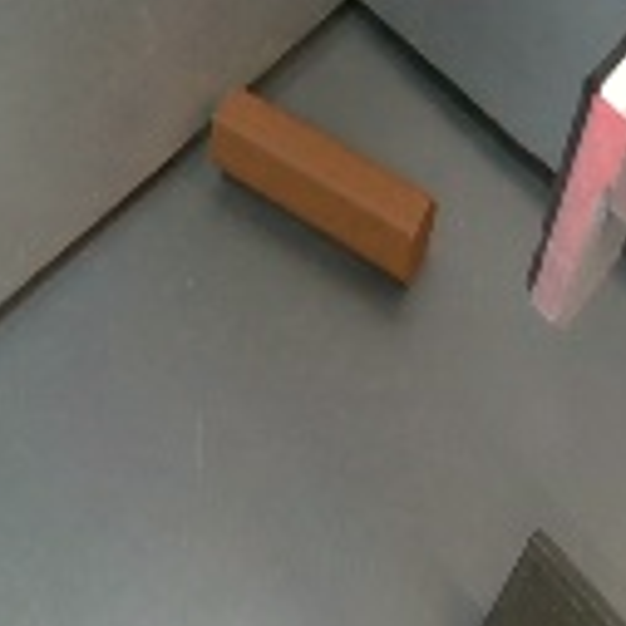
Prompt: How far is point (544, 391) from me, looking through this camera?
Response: Relative to the camera, point (544, 391) sits at a depth of 12.4 in.

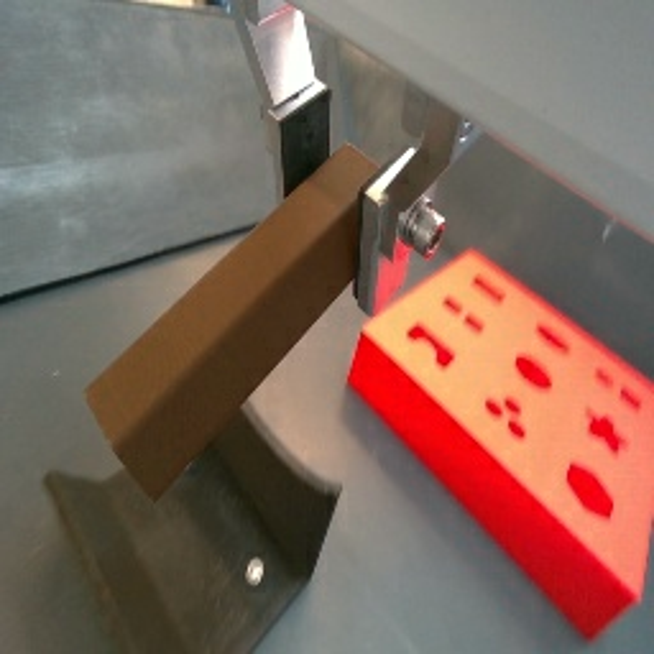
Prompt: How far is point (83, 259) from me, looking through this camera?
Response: Relative to the camera, point (83, 259) sits at a depth of 14.4 in.

